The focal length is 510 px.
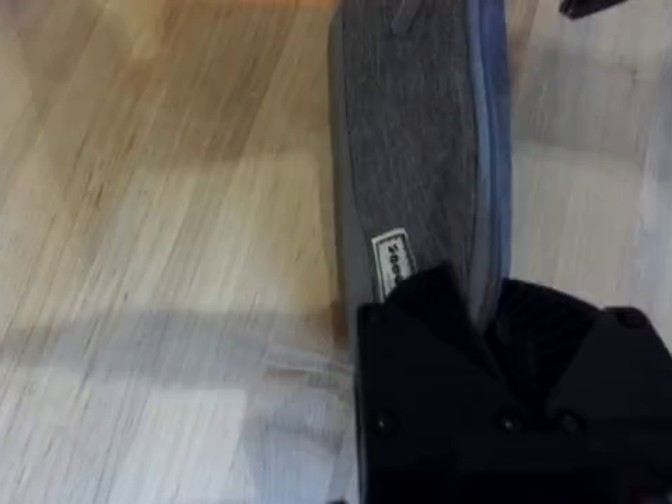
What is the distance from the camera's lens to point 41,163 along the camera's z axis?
0.811 ft

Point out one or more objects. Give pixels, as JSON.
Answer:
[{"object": "little white label", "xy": [389, 265]}]

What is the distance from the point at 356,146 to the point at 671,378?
15.9cm

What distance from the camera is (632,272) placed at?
11.66 inches

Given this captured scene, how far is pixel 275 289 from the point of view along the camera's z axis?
25.4 cm

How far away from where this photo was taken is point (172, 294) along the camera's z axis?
0.244m

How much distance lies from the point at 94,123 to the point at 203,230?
2.98 inches

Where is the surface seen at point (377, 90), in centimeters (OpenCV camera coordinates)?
(1.8, -7.1, 22.5)

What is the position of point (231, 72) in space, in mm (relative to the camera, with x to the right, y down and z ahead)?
(-56, -97, 276)

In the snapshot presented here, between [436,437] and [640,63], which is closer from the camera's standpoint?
[436,437]

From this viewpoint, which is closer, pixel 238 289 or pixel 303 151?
pixel 238 289

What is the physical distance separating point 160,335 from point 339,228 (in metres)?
0.102

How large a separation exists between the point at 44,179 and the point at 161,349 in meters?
0.099

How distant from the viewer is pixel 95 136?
0.255 m

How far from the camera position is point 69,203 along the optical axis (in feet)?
0.804

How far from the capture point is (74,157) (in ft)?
0.821

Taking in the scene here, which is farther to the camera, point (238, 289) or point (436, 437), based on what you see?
point (238, 289)

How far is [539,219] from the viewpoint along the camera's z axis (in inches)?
11.51
